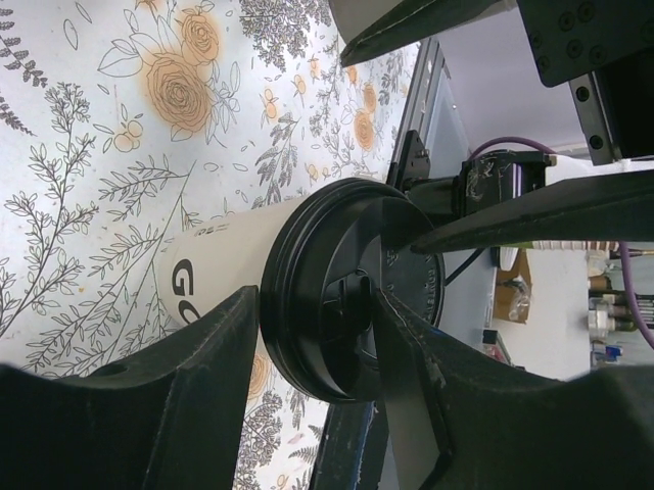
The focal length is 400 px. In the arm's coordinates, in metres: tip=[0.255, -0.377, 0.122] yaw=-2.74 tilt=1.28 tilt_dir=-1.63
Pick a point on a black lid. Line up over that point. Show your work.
Black lid: pixel (339, 249)
Spot straight below the gripper: (315, 297)
Gap right in the picture ≈ -0.009 m (measured parallel to the ground, though from here the point appears right of the landing spot)
Gap up in the picture ≈ 0.016 m
Picture right, in the arm's axes = (cos(yaw), sin(yaw)) = (cos(-2.74), sin(-2.74)) = (-0.920, -0.391)
Picture up, in the arm's axes = (-sin(yaw), cos(yaw)) = (0.391, -0.920)
Move = gap right × picture right + gap up × picture up = -0.009 × (-0.920, -0.391) + 0.016 × (0.391, -0.920) = (0.015, -0.011) m
Goal = tip + move = (0.255, -0.377) + (0.015, -0.011) = (0.270, -0.388) m
Length of the move = √(0.015² + (-0.011)²) = 0.019 m
Lined up before the move (within 0.02 m)? 0.019 < 0.02, so yes
